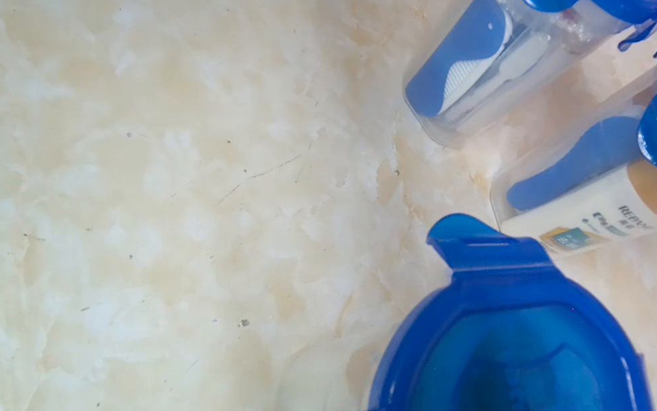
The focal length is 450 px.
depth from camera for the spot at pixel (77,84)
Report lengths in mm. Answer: 246mm.
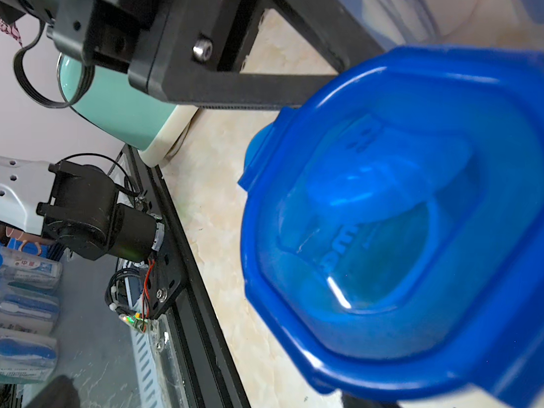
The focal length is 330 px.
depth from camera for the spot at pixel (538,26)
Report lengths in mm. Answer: 219mm.
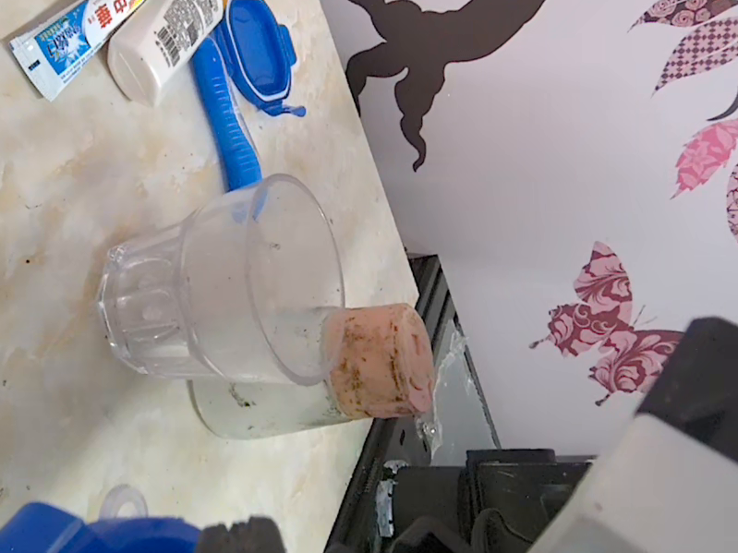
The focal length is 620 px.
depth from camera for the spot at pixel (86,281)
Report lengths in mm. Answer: 267mm.
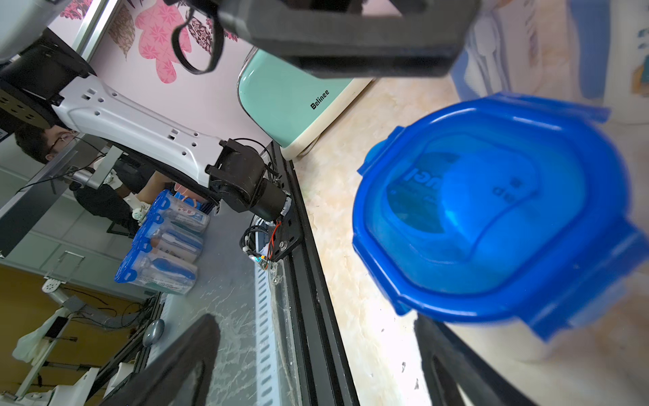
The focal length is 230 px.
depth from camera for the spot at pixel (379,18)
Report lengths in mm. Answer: 82mm.
